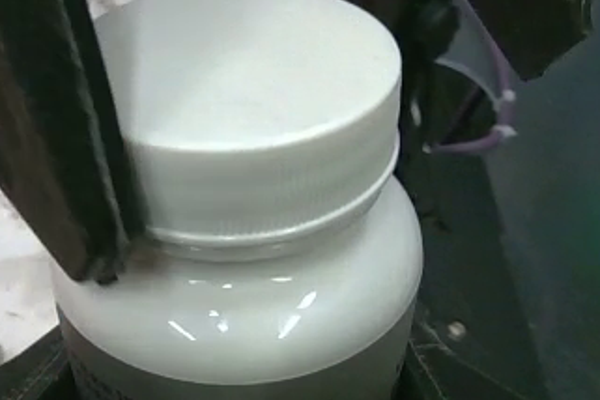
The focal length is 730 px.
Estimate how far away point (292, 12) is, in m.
0.088
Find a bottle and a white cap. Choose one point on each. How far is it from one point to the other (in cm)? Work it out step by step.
Bottle: at (238, 361), depth: about 8.1 cm
White cap: at (255, 90), depth: about 7.5 cm
Offset across the image: about 2.9 cm
Depth offset = 8.1 - 7.5 = 0.6 cm
Distance = sqrt(offset across the image^2 + depth offset^2) = sqrt(2.9^2 + 0.6^2) = 3.0 cm
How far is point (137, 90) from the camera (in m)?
0.075
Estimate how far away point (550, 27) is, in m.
0.114
